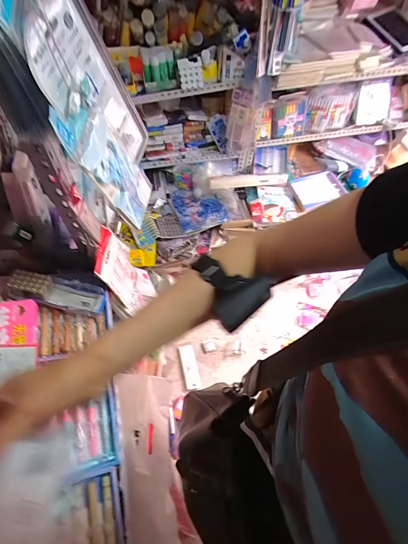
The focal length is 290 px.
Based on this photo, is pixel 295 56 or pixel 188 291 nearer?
pixel 188 291

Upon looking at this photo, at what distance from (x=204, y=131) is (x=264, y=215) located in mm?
462

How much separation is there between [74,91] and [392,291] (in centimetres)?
32.5

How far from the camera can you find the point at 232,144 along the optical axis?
4.315 ft

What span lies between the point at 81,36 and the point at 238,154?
45.45 inches

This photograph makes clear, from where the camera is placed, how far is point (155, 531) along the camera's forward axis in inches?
19.50

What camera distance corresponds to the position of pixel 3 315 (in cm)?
45.2

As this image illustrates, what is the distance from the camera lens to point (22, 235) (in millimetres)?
519

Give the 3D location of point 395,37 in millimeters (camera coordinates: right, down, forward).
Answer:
(827, -1013, 1282)

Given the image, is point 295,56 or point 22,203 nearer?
point 22,203

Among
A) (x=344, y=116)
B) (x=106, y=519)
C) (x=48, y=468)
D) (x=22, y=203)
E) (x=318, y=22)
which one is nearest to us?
(x=48, y=468)

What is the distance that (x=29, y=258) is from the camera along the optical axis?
53.6 cm

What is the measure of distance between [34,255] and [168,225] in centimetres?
75.7

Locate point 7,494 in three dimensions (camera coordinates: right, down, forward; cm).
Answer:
(-14.9, 16.8, 21.1)

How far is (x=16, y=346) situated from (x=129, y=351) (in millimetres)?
233

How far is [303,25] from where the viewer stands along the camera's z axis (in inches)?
45.69

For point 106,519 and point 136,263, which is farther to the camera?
point 136,263

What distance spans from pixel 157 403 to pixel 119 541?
0.269 meters

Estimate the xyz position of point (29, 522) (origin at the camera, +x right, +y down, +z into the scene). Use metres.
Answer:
(-0.125, 0.180, 0.200)

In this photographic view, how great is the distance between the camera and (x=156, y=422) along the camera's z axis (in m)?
0.614

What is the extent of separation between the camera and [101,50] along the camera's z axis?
321mm

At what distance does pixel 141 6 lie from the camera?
2.988ft

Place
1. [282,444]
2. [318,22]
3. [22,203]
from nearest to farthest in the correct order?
[282,444]
[22,203]
[318,22]
